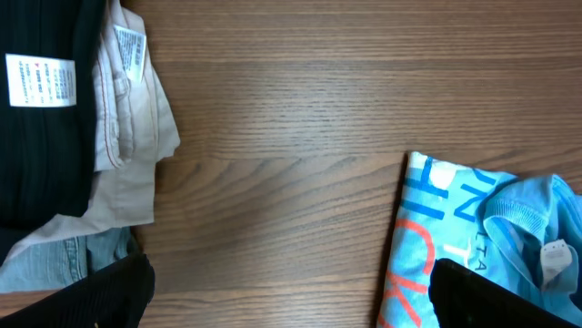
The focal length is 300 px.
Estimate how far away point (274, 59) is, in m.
0.271
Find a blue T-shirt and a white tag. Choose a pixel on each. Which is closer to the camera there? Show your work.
Blue T-shirt: pixel (479, 218), depth ≈ 28.9 cm
White tag: pixel (41, 76), depth ≈ 15.8 cm
Compare the depths: 15.8 < 28.9
Answer: white tag
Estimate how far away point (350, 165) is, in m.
0.288
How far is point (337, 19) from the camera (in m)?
0.275
